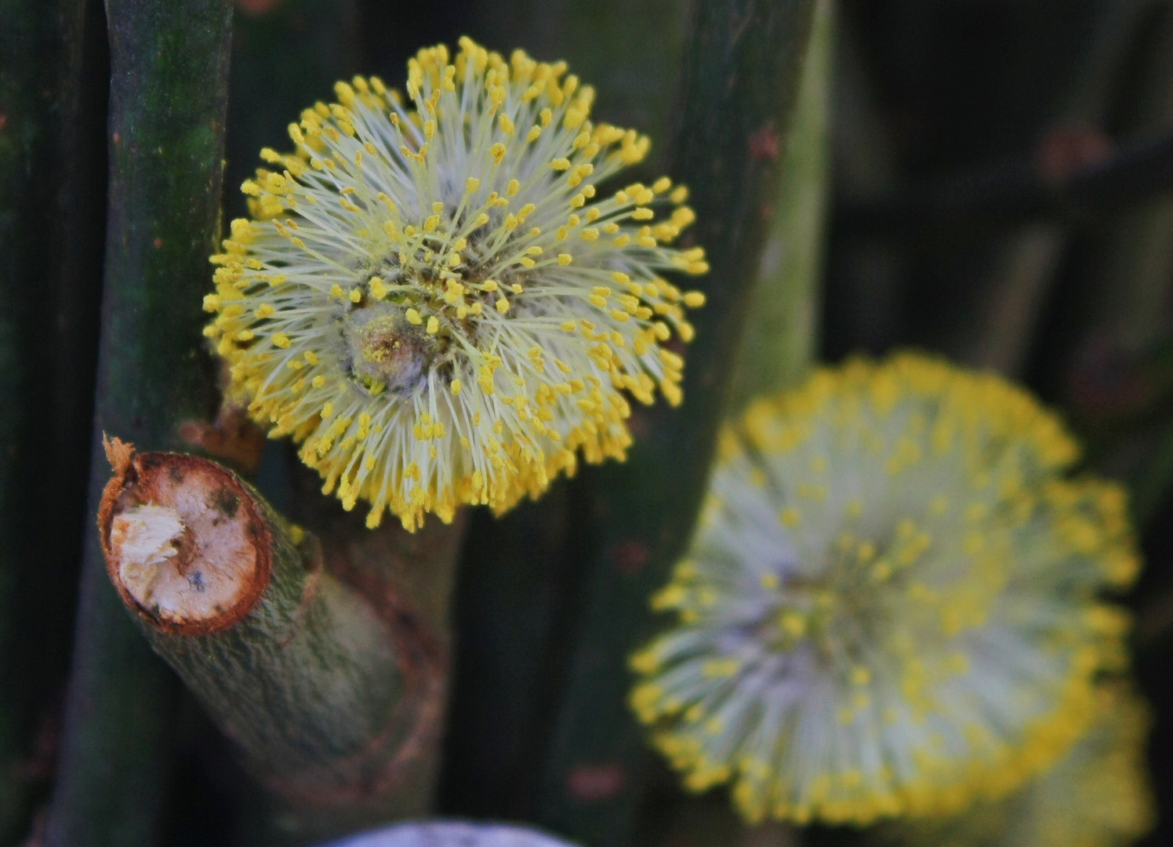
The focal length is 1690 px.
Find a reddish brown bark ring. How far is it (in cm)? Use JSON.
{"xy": [163, 493], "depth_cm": 7.1}
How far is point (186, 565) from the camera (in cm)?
7.1
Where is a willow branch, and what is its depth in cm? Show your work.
Position in the image: (274, 637)
Opposite edges: (109, 447), (408, 792)
Apparent span = √((408 - 109)² + (792 - 447)²) = 457 px
True span ≈ 2.1 cm
Depth = focal length × true span / apparent span = 1690 × 2.1 / 457 = 7.8 cm
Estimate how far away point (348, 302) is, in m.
0.073
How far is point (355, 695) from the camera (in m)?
0.082
